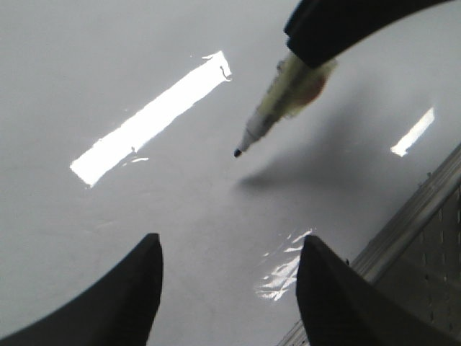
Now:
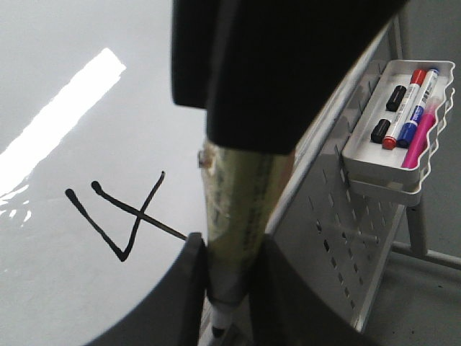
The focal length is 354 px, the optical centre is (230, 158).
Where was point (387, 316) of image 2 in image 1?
out of view
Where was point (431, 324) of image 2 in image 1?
out of view
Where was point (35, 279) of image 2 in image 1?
[213, 239]
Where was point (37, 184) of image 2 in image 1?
[220, 167]
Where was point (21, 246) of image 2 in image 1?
[206, 211]
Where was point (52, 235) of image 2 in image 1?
[227, 209]
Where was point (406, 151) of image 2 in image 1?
out of view
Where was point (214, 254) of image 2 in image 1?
moved
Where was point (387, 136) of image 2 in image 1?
out of view
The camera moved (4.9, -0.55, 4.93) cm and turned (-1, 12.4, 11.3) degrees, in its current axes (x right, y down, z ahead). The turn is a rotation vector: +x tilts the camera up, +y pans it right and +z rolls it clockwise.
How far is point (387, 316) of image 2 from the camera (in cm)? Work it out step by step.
Match in image 1: out of view, so can't triangulate
Depth ≈ 100.3 cm
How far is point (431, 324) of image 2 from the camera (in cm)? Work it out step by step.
Match in image 1: out of view, so can't triangulate
Depth ≈ 95.8 cm
